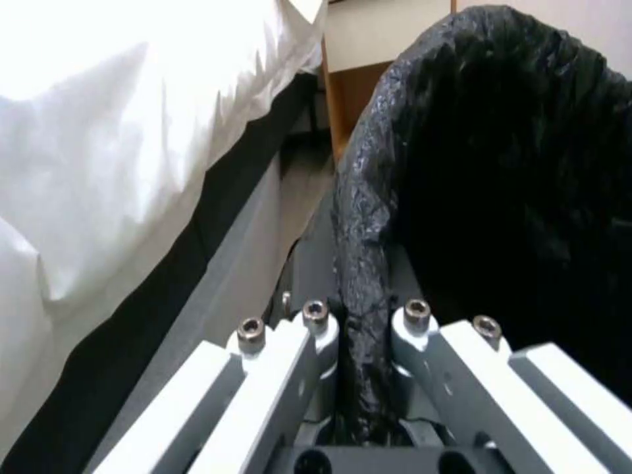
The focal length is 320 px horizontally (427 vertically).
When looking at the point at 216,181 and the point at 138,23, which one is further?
the point at 216,181

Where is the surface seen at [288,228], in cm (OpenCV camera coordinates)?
(-8.4, -1.7, 95.7)

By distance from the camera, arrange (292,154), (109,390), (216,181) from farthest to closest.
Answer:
(292,154) > (216,181) > (109,390)

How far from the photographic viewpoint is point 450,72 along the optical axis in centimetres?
13.3

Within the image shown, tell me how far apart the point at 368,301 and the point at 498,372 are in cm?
3.6

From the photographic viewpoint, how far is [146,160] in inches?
11.23

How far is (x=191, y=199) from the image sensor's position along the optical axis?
387 millimetres

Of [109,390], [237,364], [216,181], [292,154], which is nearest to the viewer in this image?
[237,364]

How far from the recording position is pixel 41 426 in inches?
9.98

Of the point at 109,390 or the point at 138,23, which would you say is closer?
the point at 138,23

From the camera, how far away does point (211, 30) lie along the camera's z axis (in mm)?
406

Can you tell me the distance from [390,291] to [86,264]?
0.784 feet

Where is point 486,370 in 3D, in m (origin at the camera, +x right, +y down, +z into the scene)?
(0.038, 0.022, 0.070)

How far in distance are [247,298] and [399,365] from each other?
52.4cm

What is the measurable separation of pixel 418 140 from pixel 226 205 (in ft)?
1.584

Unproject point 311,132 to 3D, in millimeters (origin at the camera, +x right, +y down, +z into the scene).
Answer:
(-21, -343, 1430)

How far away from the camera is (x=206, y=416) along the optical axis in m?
0.073

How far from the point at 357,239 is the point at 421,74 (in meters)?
0.060

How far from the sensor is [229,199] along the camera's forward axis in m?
0.585

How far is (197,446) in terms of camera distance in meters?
0.071

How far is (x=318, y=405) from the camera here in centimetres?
9.5

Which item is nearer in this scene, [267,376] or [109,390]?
[267,376]

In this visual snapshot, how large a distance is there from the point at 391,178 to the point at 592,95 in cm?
12.1
